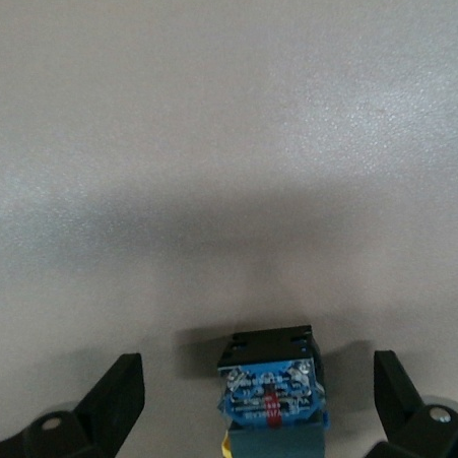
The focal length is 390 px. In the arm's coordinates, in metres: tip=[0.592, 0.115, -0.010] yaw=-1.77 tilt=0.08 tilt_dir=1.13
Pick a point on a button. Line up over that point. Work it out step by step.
Button: pixel (267, 382)
Going straight down, the gripper lands at: (258, 358)
Offset right in the picture ~ 0.007 m
Offset up in the picture ~ 0.006 m (measured parallel to the ground, though from here the point appears below the landing spot)
Picture right, in the arm's axes = (cos(yaw), sin(yaw)) = (cos(-1.77), sin(-1.77)) = (-0.198, -0.980)
Picture up, in the arm's axes = (-sin(yaw), cos(yaw)) = (0.980, -0.198)
Move = offset right * picture right + offset up * picture up = 0.007 * (-0.198, -0.980) + 0.006 * (0.980, -0.198) = (0.004, -0.008) m
Goal = tip + move = (0.592, 0.115) + (0.004, -0.008) = (0.596, 0.107) m
Length of the move = sqrt(0.004**2 + (-0.008)**2) = 0.009 m
Lined up before the move (within 0.02 m)? 0.009 < 0.02, so yes
